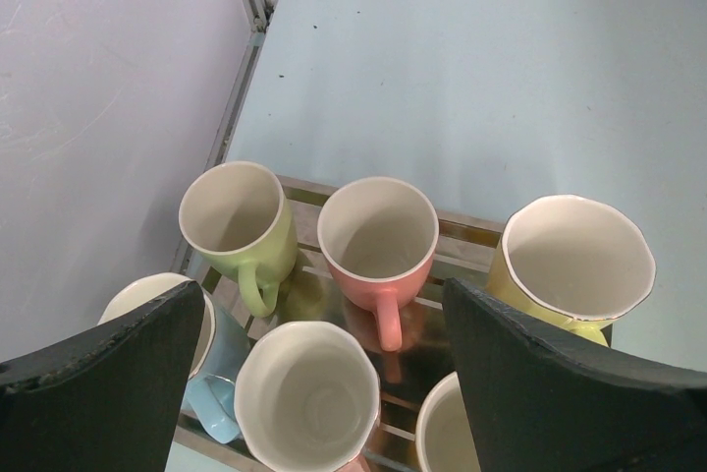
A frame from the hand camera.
Taken left-right from the claw, the pale pink cup at [306, 396] is located 1.3 cm to the left.
The gap between the jaw tips and the blue cup at [204, 407] is about 14.5 cm.
Compared with the jaws, the yellow cup at [575, 258] is off to the right.
In the left-right direction, the salmon pink cup at [380, 231] is displaced from the claw by 4.8 cm to the right.
The lateral correction needed for the pale green cup at [234, 210] is to the left.
Along the tool axis, the metal tray at [469, 237] sits beyond the tool tip by 16.4 cm.
The gap between the jaw tips and the sixth cup at [441, 437] is about 22.4 cm.
